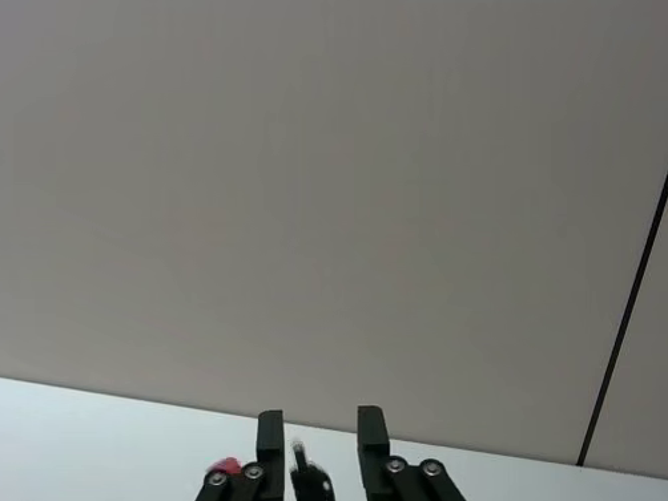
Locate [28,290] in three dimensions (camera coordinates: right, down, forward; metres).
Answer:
(-0.258, 0.034, 0.428)

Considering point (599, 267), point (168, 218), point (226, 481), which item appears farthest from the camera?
point (168, 218)

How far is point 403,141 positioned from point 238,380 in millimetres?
237

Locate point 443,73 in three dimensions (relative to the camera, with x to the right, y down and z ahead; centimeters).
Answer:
(6.0, -9.8, 29.7)

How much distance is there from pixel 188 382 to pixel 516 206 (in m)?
0.30

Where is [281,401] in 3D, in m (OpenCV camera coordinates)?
(-0.044, 0.126, 0.428)

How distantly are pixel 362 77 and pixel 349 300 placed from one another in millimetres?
151

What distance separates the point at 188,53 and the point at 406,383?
0.27 meters

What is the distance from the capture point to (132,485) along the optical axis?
37.5cm

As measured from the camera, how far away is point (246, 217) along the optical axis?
359mm

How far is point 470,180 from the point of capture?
0.32 m

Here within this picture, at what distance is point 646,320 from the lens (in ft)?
1.11

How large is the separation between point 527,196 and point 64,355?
40.1 cm

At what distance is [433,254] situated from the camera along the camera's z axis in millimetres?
345

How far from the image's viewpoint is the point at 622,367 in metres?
0.36

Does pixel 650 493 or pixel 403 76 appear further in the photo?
pixel 650 493

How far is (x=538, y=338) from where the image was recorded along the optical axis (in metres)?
0.36

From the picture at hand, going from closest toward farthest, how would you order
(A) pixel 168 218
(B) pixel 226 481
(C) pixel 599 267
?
(B) pixel 226 481, (C) pixel 599 267, (A) pixel 168 218

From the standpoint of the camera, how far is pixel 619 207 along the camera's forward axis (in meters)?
0.31

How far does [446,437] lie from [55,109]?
37.5 centimetres

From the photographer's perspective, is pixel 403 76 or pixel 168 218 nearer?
pixel 403 76

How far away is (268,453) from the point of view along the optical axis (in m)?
0.14

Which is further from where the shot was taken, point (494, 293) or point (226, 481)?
point (494, 293)
